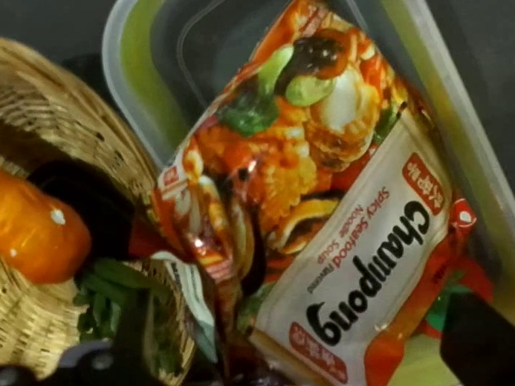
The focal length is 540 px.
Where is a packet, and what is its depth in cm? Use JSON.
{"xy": [313, 210], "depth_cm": 21.5}
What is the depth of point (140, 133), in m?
0.222
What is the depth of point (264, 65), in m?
0.214
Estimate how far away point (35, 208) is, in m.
0.248
